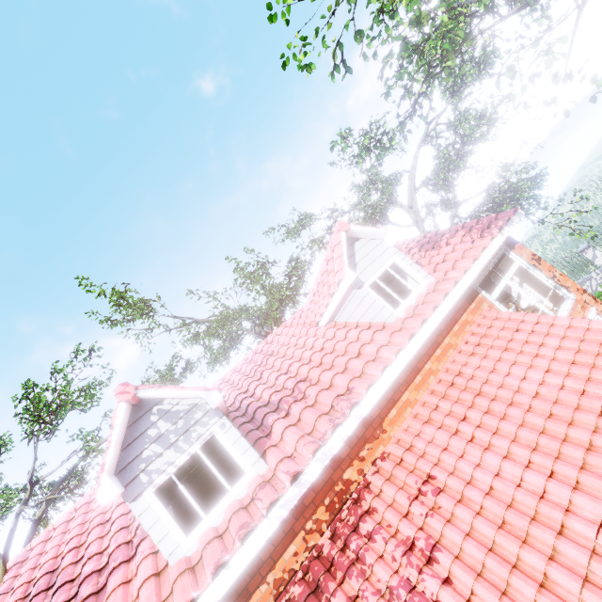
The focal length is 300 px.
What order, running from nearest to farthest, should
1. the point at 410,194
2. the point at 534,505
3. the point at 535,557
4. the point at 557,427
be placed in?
1. the point at 535,557
2. the point at 534,505
3. the point at 557,427
4. the point at 410,194

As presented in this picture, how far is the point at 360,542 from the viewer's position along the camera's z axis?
4711mm

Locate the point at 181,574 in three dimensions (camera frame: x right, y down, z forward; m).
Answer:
(-1.73, 3.94, 4.34)

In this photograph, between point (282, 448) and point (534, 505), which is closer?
point (534, 505)

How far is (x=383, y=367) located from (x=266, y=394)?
10.4 ft

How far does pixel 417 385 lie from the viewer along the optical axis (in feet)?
21.5

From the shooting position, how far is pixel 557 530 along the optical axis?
3873 mm

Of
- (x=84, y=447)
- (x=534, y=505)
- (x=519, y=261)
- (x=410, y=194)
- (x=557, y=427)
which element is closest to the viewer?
(x=534, y=505)

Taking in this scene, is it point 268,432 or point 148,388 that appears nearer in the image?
point 148,388

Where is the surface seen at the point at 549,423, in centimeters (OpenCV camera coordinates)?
(405, 200, 489)

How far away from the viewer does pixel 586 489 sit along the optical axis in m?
4.08

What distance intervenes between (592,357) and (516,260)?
4.23m

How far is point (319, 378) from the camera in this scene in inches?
272

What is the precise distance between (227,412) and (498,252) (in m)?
8.72

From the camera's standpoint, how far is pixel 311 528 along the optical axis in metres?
5.06

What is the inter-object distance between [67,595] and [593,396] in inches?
382

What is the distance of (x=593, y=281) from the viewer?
582 inches

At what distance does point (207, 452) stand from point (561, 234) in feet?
109

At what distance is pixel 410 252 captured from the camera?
35.3ft

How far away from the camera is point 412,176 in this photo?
17172mm

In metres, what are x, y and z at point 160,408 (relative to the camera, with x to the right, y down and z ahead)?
(-2.57, 1.97, 5.50)

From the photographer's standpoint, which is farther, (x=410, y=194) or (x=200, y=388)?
(x=410, y=194)

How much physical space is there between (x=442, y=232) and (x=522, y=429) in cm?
738
